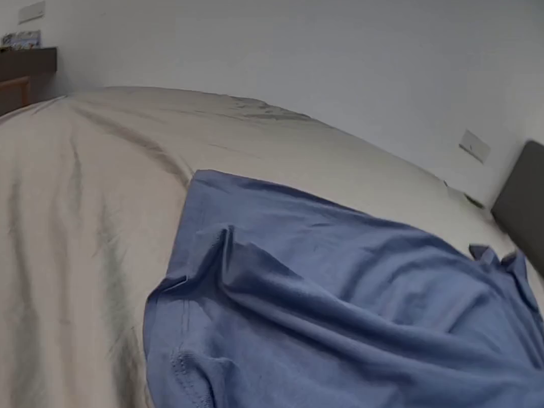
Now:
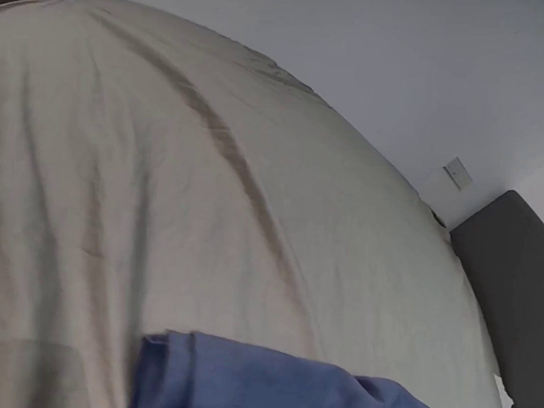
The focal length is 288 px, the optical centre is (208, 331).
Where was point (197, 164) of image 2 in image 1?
[172, 220]
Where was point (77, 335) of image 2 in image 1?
[48, 397]
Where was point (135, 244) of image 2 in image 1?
[104, 308]
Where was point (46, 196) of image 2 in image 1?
[29, 283]
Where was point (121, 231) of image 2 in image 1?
[92, 299]
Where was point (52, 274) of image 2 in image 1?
[30, 348]
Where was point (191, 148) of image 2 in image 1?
[166, 207]
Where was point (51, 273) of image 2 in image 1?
[30, 346]
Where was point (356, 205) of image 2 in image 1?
[367, 211]
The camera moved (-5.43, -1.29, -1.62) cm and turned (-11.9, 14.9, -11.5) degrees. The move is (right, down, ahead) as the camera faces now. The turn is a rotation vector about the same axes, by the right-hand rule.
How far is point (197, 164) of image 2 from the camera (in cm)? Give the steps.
In image 1: (172, 220)
Lens distortion: too large to triangulate
Estimated depth ≈ 21.6 cm
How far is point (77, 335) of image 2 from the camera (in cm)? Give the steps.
In image 1: (48, 397)
Lens distortion: too large to triangulate
Estimated depth ≈ 12.1 cm
